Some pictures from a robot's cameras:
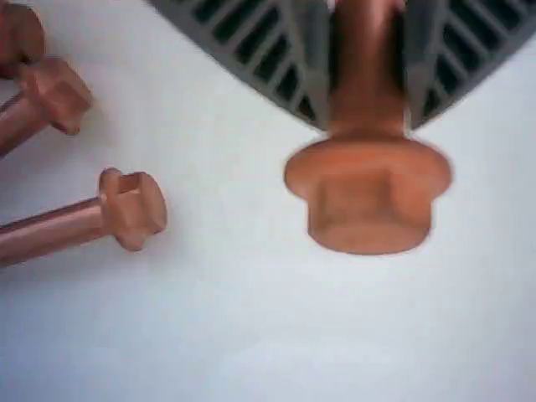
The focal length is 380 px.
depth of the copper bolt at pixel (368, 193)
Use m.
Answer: 0.073 metres
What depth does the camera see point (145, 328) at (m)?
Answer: 0.213 metres
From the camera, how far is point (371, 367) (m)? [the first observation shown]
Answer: 0.222 metres
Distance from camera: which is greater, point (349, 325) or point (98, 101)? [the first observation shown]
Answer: point (349, 325)
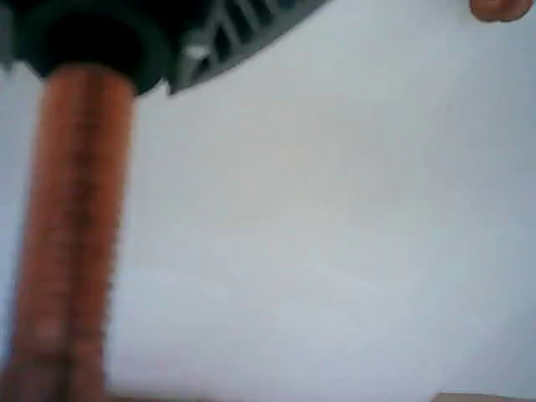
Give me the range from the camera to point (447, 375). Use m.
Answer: 0.177 metres
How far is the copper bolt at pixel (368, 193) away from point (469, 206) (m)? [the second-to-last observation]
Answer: 0.158 metres
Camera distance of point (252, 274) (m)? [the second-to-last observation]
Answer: 0.209 metres
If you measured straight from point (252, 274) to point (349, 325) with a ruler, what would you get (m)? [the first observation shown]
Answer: 0.063 metres
